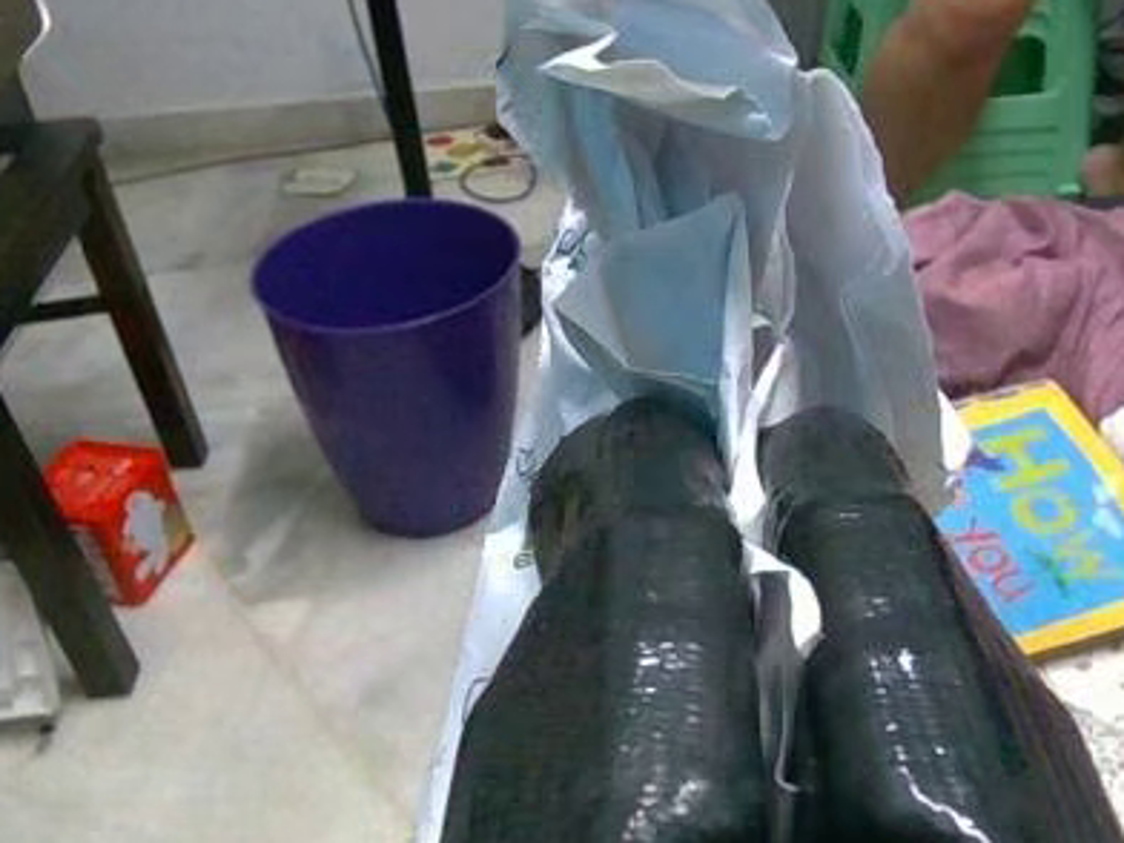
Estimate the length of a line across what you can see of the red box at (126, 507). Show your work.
Actual size: about 15.9 cm
Opposite edges: (84, 439), (168, 576)
Size in pixels = sqrt((168 - 84)^2 + (576 - 439)^2) = 161 px
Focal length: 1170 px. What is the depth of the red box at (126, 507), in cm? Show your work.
Distance = focal length * actual size / size in pixels = 1170 * 15.9 / 161 = 115.5 cm
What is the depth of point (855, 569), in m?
0.069
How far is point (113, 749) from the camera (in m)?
1.025
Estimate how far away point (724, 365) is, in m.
0.097
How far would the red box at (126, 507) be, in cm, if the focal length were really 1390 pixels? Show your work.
Distance = focal length * actual size / size in pixels = 1390 * 15.9 / 161 = 137.3 cm
